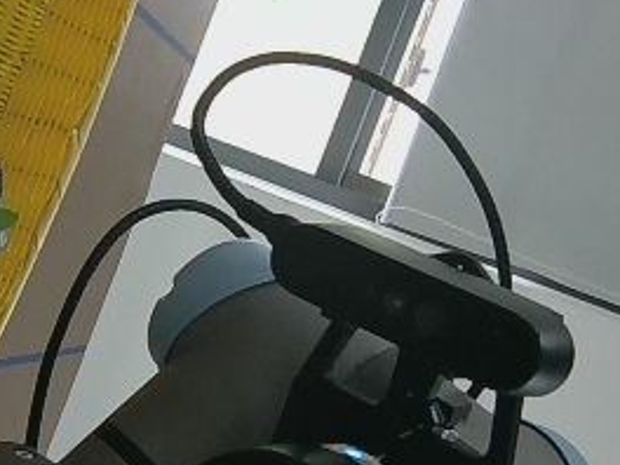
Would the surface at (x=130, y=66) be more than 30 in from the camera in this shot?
yes
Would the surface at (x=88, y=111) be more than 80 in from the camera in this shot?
no
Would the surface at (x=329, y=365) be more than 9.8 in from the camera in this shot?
yes
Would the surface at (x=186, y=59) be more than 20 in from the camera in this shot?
yes
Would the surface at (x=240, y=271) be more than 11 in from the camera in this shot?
yes
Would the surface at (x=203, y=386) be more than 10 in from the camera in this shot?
yes
